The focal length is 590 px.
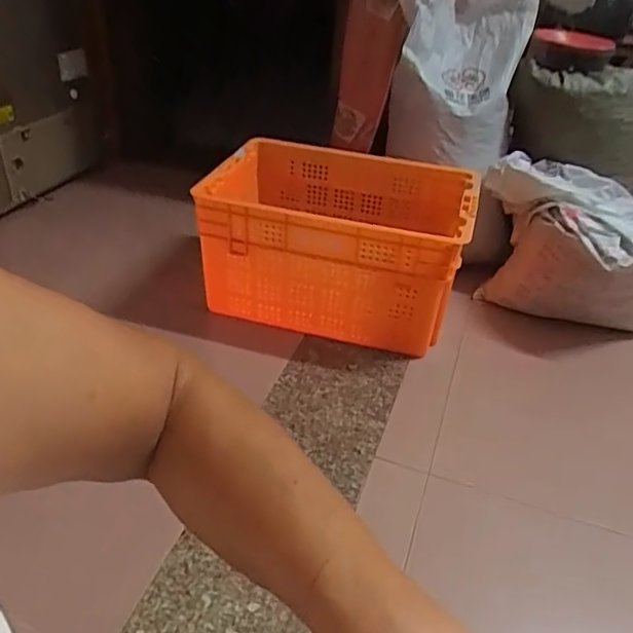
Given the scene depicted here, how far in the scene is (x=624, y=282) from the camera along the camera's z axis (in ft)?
4.575

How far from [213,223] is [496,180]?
2.655 feet

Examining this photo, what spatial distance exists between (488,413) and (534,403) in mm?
128

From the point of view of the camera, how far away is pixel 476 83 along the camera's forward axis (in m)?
1.694

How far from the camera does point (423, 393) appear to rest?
174.8 centimetres

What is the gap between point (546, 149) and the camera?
6.609 ft

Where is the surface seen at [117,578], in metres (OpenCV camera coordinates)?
(-0.199, 0.261, 0.587)

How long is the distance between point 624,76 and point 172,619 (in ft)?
5.869

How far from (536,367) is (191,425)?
143.3cm

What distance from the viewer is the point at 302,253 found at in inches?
50.56

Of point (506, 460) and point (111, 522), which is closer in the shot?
point (111, 522)

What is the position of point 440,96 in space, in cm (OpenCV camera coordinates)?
(32.0, -56.9, 151.6)

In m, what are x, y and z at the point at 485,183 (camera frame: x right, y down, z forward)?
(0.472, -0.372, 1.641)

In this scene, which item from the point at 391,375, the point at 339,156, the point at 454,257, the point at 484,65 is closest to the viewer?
the point at 454,257

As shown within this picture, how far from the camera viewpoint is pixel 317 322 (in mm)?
1387

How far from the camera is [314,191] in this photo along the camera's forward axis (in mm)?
1586

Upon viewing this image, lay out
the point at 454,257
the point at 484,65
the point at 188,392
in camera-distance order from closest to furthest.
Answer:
the point at 188,392 → the point at 454,257 → the point at 484,65

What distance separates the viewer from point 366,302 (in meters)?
1.314

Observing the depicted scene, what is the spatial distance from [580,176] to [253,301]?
3.262ft

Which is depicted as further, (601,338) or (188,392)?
(601,338)

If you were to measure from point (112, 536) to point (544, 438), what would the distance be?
131.4cm

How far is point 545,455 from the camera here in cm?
160.3

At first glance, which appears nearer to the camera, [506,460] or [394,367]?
[394,367]
